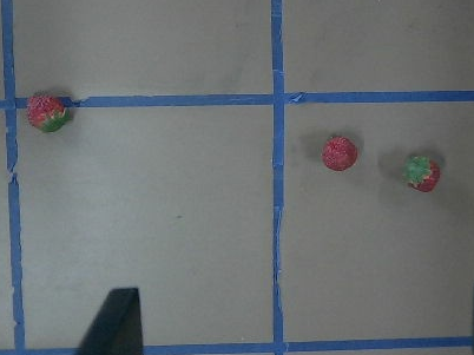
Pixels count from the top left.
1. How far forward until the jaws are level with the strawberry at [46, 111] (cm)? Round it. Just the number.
31
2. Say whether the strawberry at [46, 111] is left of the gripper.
yes
